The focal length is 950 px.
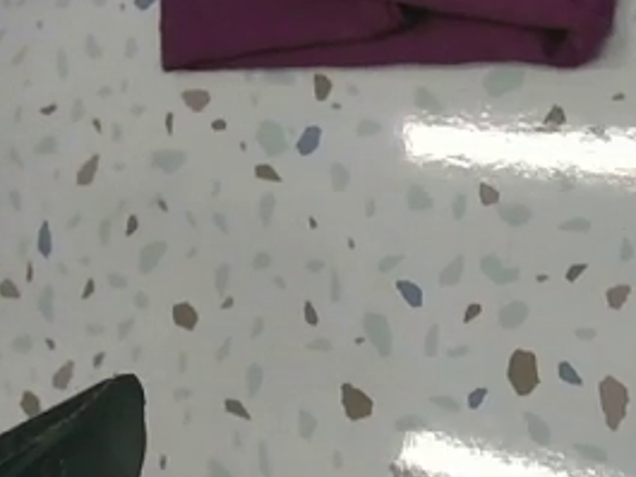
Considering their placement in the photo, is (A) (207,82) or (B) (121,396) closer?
(B) (121,396)

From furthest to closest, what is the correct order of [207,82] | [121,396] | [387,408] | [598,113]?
[207,82] > [387,408] > [598,113] > [121,396]

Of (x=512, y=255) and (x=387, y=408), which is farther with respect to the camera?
(x=387, y=408)

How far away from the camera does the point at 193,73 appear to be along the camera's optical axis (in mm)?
514

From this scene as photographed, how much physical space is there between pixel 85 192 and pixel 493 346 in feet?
0.895

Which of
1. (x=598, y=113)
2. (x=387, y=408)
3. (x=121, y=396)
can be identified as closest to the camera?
(x=121, y=396)

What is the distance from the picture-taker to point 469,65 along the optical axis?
0.413 meters

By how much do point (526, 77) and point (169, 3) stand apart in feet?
0.676

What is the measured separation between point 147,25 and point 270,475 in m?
0.255

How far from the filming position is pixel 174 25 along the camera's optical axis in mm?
505

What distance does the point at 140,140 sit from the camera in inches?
21.07

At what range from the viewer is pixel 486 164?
0.404 meters

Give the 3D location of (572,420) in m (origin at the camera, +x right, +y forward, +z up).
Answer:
(0.103, 0.371, -0.074)

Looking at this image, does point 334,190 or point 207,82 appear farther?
point 207,82

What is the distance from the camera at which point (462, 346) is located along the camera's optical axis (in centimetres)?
40.5

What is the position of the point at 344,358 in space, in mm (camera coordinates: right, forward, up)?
(13, 442, -56)

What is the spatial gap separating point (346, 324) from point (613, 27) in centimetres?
17.8

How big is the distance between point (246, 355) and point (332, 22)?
0.168 m

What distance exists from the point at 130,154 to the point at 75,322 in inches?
4.04

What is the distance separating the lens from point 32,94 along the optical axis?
594mm

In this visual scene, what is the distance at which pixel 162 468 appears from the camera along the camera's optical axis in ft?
1.665

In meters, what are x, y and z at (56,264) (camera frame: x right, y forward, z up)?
(-0.151, 0.571, -0.016)

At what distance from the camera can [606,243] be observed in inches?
14.51
